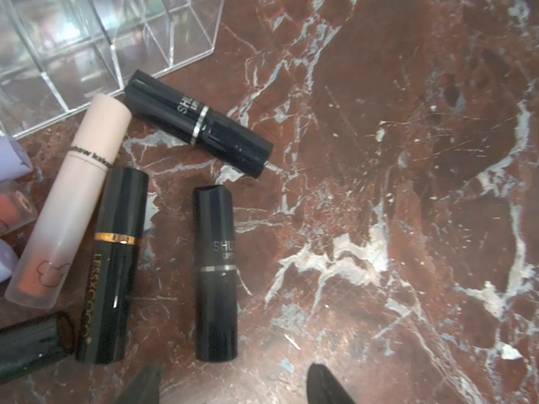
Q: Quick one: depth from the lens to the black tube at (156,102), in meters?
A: 0.131 m
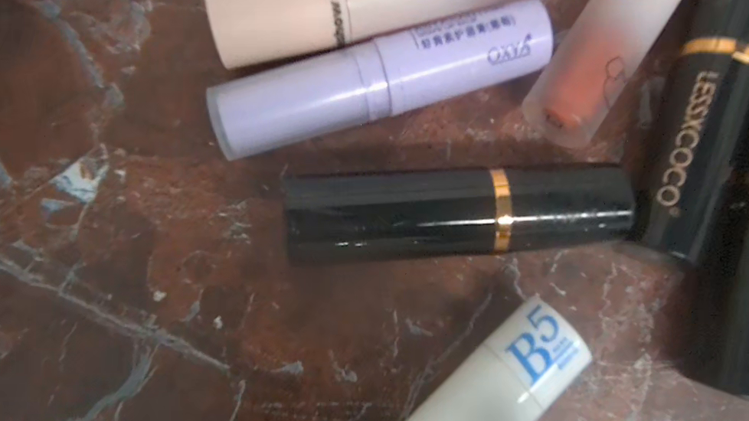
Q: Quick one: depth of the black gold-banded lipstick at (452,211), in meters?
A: 0.114 m
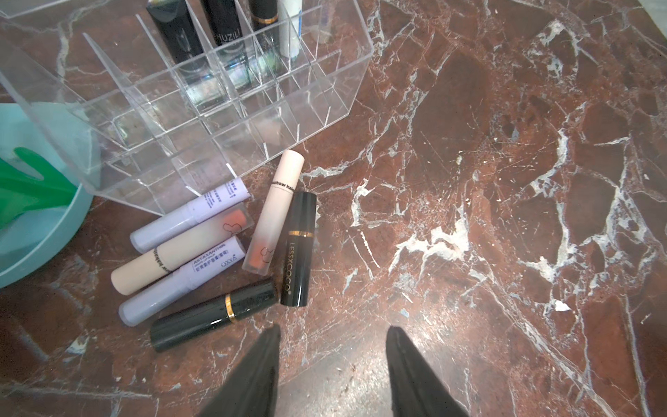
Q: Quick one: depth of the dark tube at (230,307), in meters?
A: 0.156 m
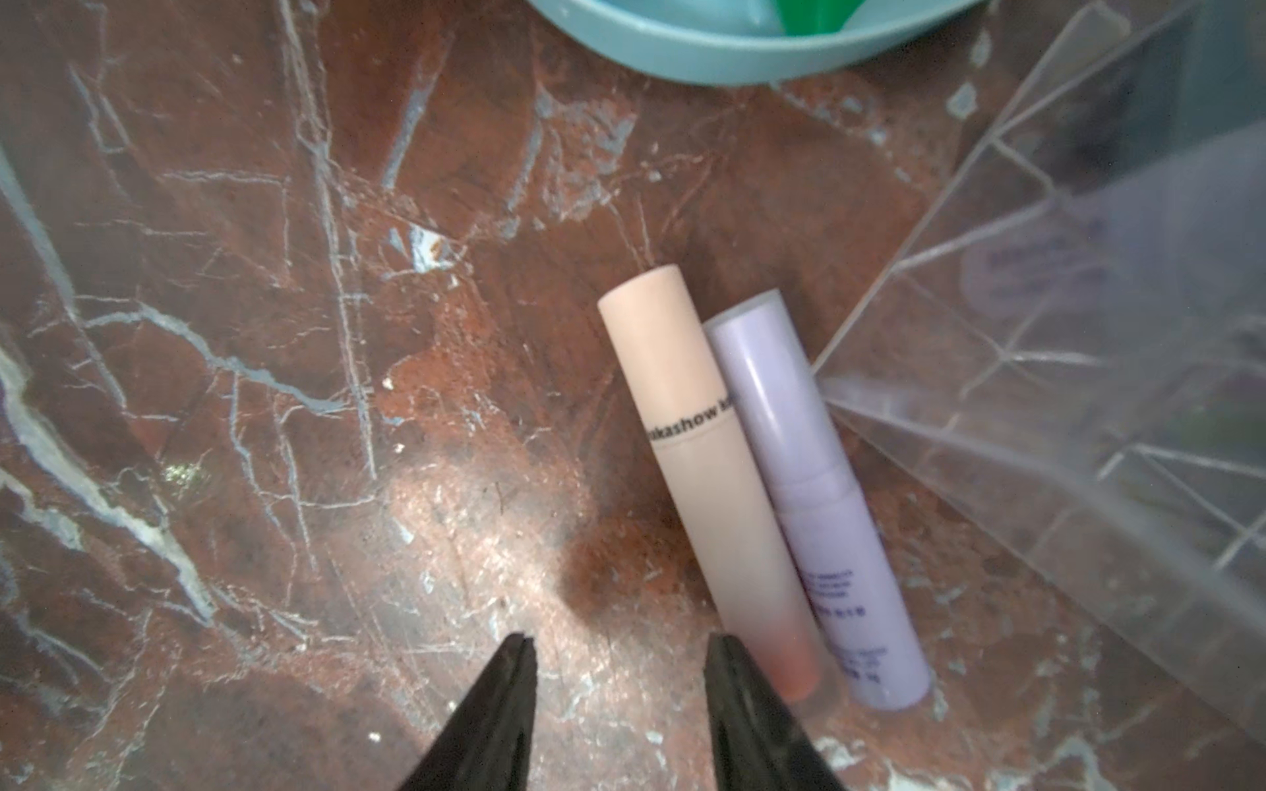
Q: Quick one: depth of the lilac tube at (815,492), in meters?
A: 0.087 m
